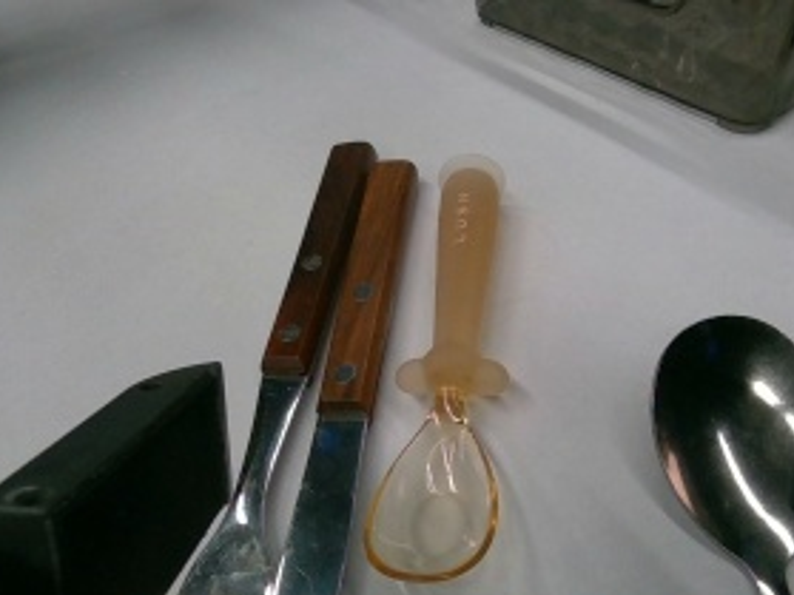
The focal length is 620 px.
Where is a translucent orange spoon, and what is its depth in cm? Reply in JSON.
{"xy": [431, 516], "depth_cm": 13.1}
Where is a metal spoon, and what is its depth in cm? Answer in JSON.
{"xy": [732, 374], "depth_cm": 12.6}
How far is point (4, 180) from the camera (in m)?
0.26
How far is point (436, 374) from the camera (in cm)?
14.7
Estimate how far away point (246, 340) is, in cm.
17.7
